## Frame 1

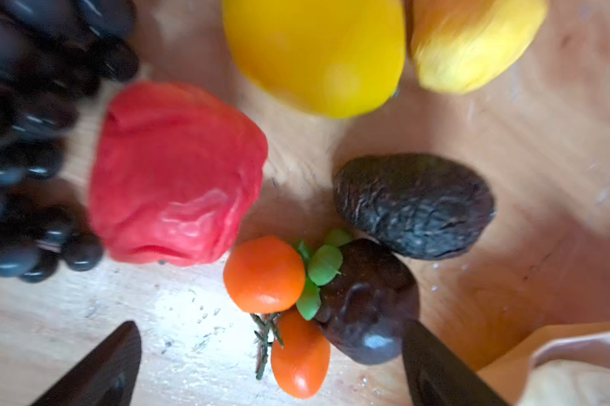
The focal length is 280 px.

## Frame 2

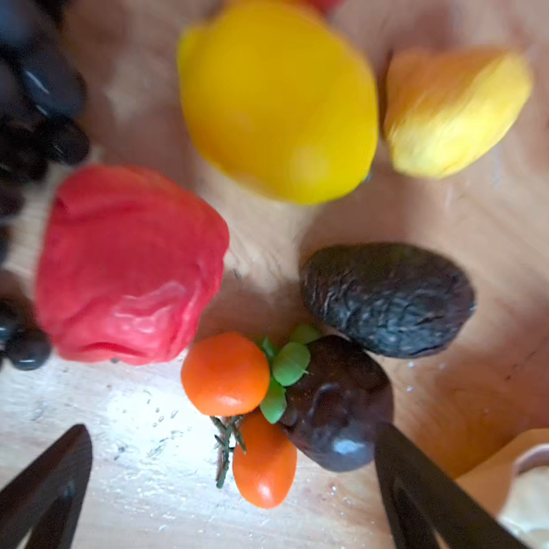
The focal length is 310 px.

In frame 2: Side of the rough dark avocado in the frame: right.
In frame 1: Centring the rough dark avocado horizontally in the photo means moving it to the left.
